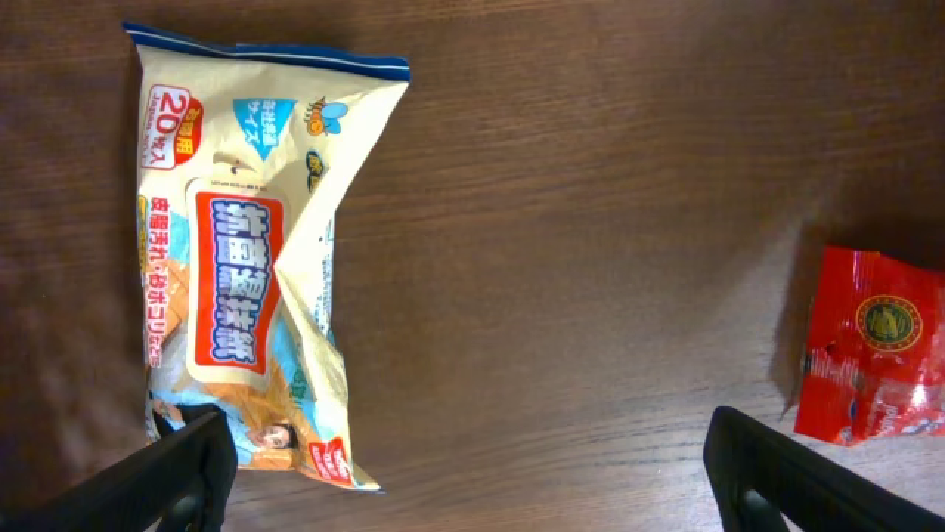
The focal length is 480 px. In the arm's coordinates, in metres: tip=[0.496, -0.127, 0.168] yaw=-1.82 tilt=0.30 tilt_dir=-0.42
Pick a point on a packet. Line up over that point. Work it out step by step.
Packet: at (874, 362)
Going straight down, the gripper lands at: (456, 276)
Gap right in the picture ≈ 0.231 m
Gap up in the picture ≈ -0.043 m
Picture right, in the arm's axes = (cos(yaw), sin(yaw)) = (cos(-1.82), sin(-1.82)) = (-0.247, -0.969)
Picture up, in the arm's axes = (-sin(yaw), cos(yaw)) = (0.969, -0.247)
Move = gap right · picture right + gap up · picture up = 0.231 · (-0.247, -0.969) + (-0.043) · (0.969, -0.247) = (-0.099, -0.213) m
Goal = tip + move = (0.496, -0.127) + (-0.099, -0.213) = (0.397, -0.340) m
Length of the move = √((-0.099)² + (-0.213)²) = 0.235 m
Lined up already (within 0.02 m)? 0.235 ≥ 0.02, so no
